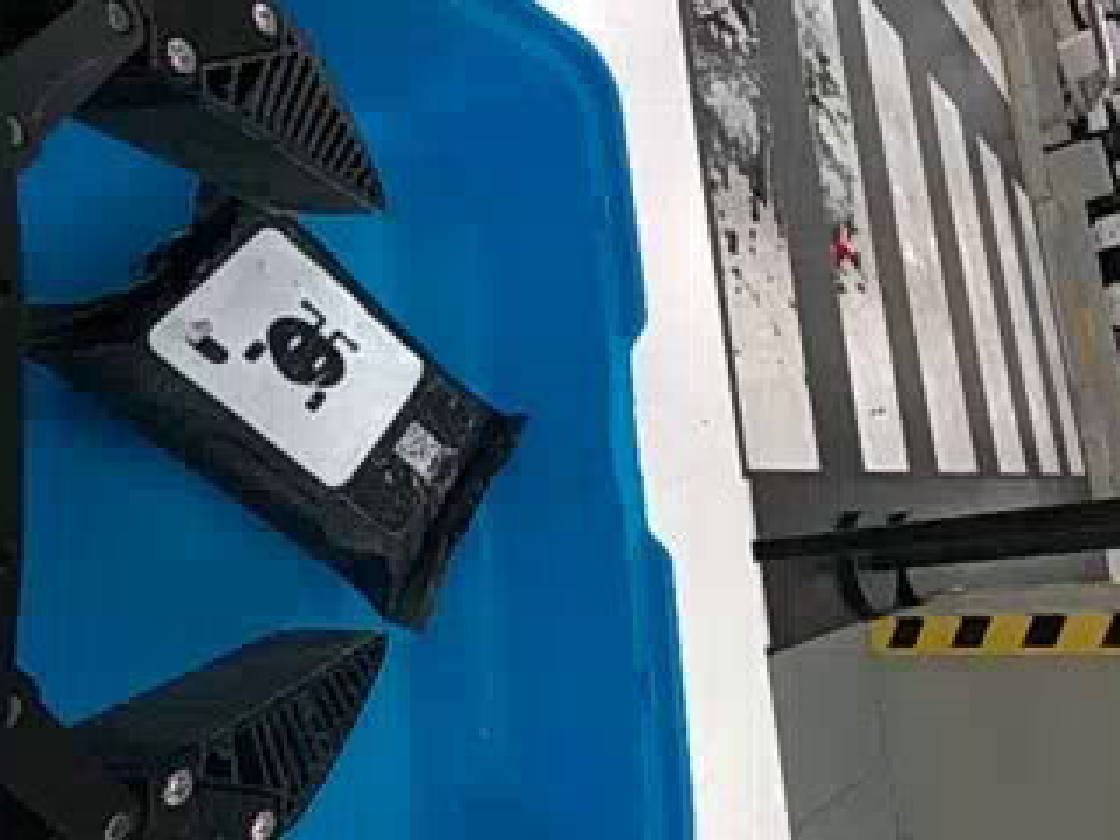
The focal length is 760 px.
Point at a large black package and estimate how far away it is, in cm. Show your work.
Position in the image: (253, 358)
Edges: (144, 276), (472, 515)
Size in pixels = sqrt((472 - 144)^2 + (515 - 276)^2) = 406 px
Actual size ≈ 12.0 cm
Depth = focal length * actual size / size in pixels = 760 * 12.0 / 406 = 22.5 cm
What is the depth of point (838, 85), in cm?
295.7
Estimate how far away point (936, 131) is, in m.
3.901
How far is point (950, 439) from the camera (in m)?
3.223
